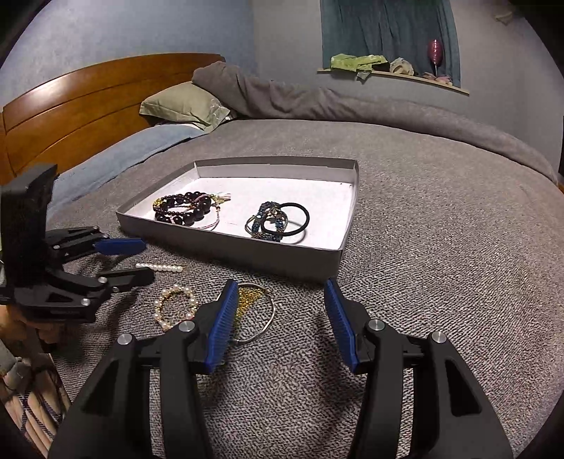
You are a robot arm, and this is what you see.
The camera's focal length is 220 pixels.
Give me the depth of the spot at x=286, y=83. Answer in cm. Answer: Approx. 85.3 cm
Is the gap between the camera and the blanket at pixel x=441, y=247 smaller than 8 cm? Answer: No
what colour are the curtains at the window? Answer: dark teal
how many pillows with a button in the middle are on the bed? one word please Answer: one
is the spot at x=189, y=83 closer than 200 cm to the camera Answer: Yes
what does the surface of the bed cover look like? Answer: it has a fine, speckled grey woven texture.
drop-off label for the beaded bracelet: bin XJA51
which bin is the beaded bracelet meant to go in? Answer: bin XJA51
